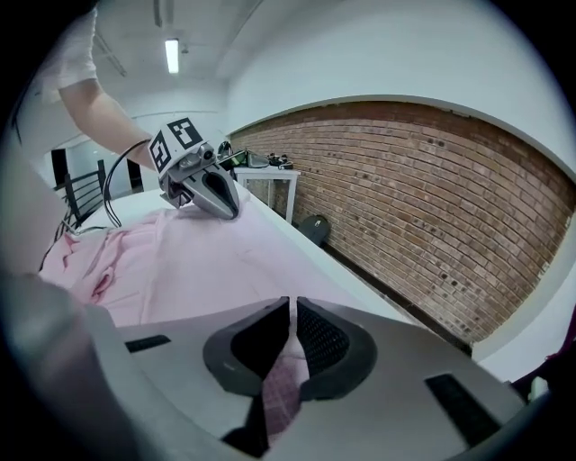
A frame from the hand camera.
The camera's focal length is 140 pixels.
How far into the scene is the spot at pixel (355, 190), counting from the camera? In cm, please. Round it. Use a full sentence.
From the viewpoint of this photo, the spot at pixel (355, 190) is 104cm away.

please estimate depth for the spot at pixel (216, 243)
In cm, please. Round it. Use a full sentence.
The spot at pixel (216, 243) is at a depth of 17cm.

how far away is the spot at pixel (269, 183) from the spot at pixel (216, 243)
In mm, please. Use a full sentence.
The distance of the spot at pixel (216, 243) from the spot at pixel (269, 183) is about 1932mm.

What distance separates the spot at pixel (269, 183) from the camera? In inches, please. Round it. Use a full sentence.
The z-distance from the camera to the spot at pixel (269, 183) is 76in.

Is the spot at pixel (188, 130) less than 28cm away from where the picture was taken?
Yep

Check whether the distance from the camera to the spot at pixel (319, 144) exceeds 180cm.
Nope

